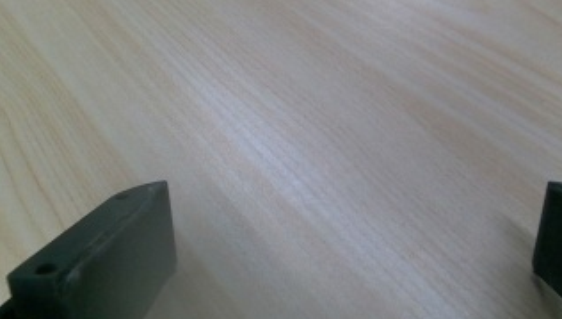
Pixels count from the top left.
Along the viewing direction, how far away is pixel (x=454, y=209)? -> 4.0 inches
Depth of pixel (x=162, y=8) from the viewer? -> 6.1 inches
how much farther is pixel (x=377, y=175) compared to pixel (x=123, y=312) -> 1.6 inches
